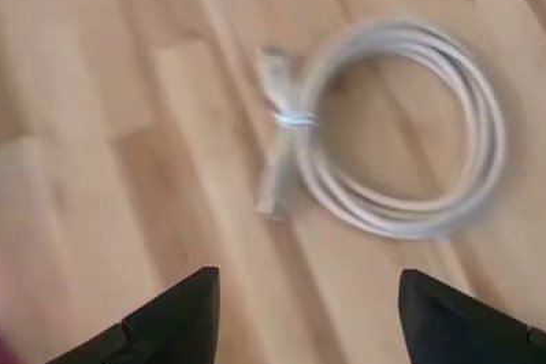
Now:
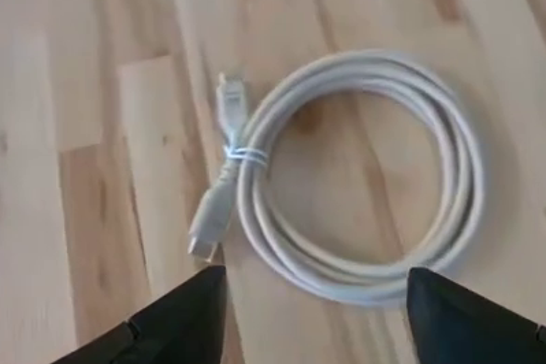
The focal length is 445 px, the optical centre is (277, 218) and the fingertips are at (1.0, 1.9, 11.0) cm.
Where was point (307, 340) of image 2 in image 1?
[375, 275]
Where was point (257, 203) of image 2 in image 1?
[320, 160]
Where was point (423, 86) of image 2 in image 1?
[438, 45]
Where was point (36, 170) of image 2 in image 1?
[92, 158]
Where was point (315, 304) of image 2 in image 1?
[377, 243]
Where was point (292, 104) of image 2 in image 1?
[333, 71]
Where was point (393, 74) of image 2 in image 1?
[410, 37]
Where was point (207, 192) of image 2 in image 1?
[270, 157]
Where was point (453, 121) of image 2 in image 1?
[467, 72]
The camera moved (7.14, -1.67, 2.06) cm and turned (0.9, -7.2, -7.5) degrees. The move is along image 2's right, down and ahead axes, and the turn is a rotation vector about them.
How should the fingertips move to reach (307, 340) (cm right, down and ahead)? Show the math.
In image 1: (375, 275)
Lens distortion: small
Without the rotation = (375, 275) rotated by (-0.9, 7.2, 7.5) degrees = (427, 301)
Parallax in x = 427 - 307 = 120 px
Pixels from centre = 427 - 277 = 150 px
Depth = (focal length × move right - pixels from centre × move ahead) / parallax = (445 × 7.14 - 150 × 2.06) / 120 = (3177.3 - 309) / 120 = 2868.3 / 120 = 23.9 cm
Right of the camera = (x - centre x) × depth / focal length = (307 - 277) × 23.9 / 445 = 1.6 cm
Down from the camera = (y - centre y) × depth / focal length = (340 - 218) × 23.9 / 445 = 6.6 cm
From the fingertips = (right, down, depth) - fingertips = (1.6, 6.6, 23.9) - (1.0, 1.9, 11.0) = (0.6, 4.7, 12.9) cm
If I closed now, would that point be between the fingertips? no
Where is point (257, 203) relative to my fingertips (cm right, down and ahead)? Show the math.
In image 1: (320, 160)
Lens distortion: small
Without the rotation = (320, 160) rotated by (-0.9, 7.2, 7.5) degrees = (384, 176)
Parallax in x = 384 - 257 = 127 px
Pixels from centre = 384 - 277 = 107 px
Depth = (focal length × move right - pixels from centre × move ahead) / parallax = (445 × 7.14 - 107 × 2.06) / 127 = (3177.3 - 220.42) / 127 = 2956.88 / 127 = 23.3 cm
Right of the camera = (x - centre x) × depth / focal length = (257 - 277) × 23.3 / 445 = -1.0 cm
Down from the camera = (y - centre y) × depth / focal length = (203 - 218) × 23.3 / 445 = -0.8 cm
From the fingertips = (right, down, depth) - fingertips = (-1.0, -0.8, 23.3) - (1.0, 1.9, 11.0) = (-2.0, -2.7, 12.3) cm
If I closed now, would that point be between the fingertips? no
